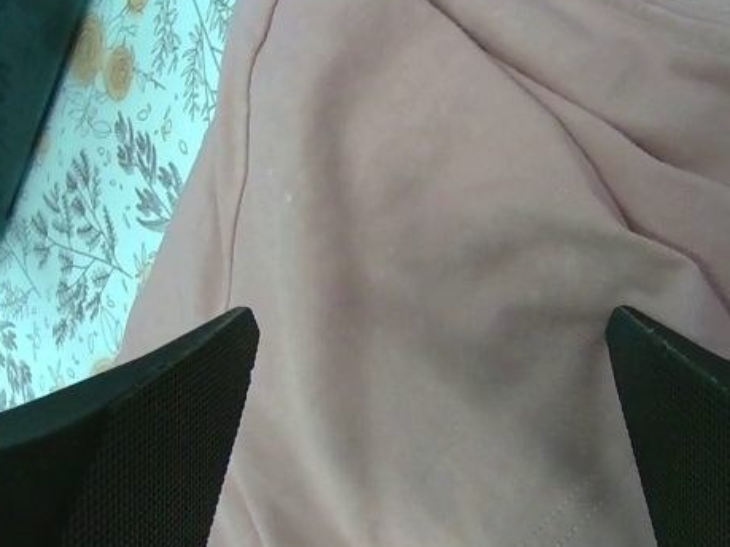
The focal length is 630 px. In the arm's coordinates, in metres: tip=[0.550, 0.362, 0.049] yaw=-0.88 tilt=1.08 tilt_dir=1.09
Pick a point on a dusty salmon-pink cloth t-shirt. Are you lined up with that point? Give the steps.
Dusty salmon-pink cloth t-shirt: at (538, 93)
Going straight down, the gripper lands at: (491, 315)
Error right in the picture ≈ 0.013 m
Error up in the picture ≈ 0.060 m
Picture right, in the arm's axes = (cos(yaw), sin(yaw)) = (cos(-0.88), sin(-0.88)) = (0.637, -0.771)
Picture up, in the arm's axes = (-sin(yaw), cos(yaw)) = (0.771, 0.637)
Move = error right · picture right + error up · picture up = 0.013 · (0.637, -0.771) + 0.060 · (0.771, 0.637) = (0.055, 0.028) m
Target = tip + move = (0.550, 0.362) + (0.055, 0.028) = (0.605, 0.390) m
Length of the move = √(0.055² + 0.028²) = 0.062 m
Lined up (within 0.02 m)? 0.062 ≥ 0.02, so no
